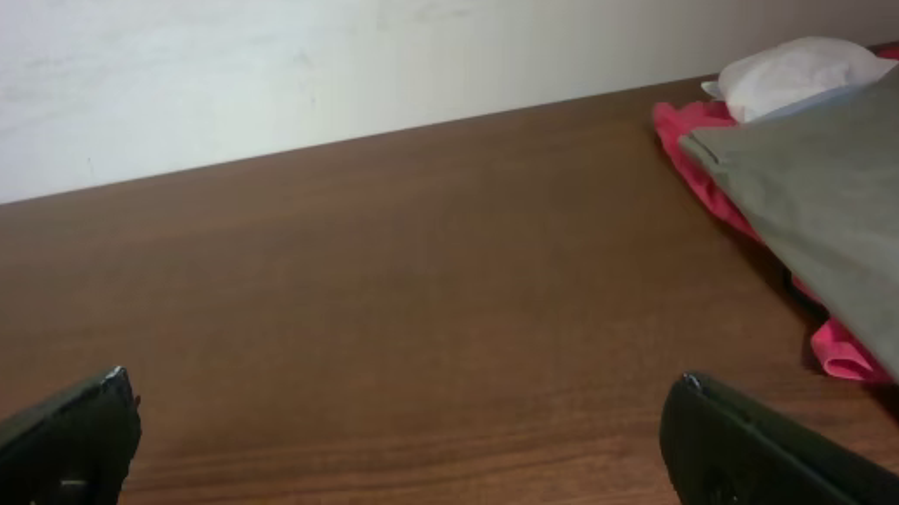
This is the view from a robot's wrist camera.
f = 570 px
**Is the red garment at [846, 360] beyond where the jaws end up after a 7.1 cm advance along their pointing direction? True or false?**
True.

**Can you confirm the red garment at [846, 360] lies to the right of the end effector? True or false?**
True.

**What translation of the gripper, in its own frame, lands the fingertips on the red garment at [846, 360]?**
Right 21.5 cm, down 11.5 cm and forward 14.1 cm.

